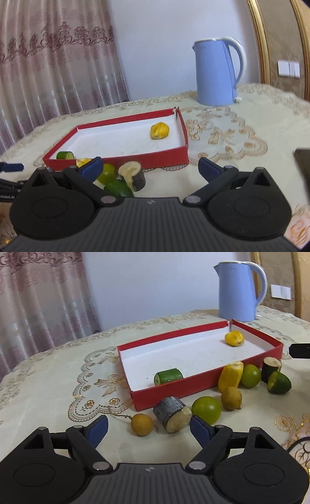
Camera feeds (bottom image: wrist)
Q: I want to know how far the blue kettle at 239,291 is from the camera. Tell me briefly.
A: About 46.9 cm.
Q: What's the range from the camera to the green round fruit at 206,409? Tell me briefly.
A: Approximately 17.3 cm.
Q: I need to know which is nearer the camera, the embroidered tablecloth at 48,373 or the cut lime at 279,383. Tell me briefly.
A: That would be the cut lime.
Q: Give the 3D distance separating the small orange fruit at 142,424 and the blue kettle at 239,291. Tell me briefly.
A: I get 56.4 cm.
